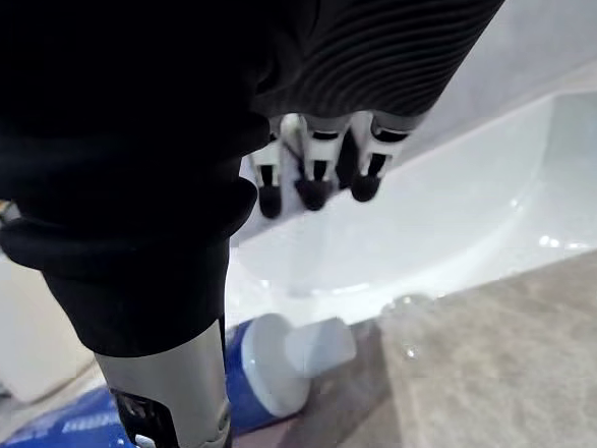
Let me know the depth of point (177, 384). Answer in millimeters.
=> Roughly 71 millimeters.
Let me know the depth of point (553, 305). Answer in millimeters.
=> Roughly 114 millimeters.
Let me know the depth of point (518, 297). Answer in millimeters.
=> Roughly 125 millimeters.
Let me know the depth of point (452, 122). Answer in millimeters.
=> Roughly 465 millimeters.
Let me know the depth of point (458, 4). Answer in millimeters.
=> Roughly 71 millimeters.
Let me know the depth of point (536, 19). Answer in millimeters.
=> Roughly 416 millimeters.
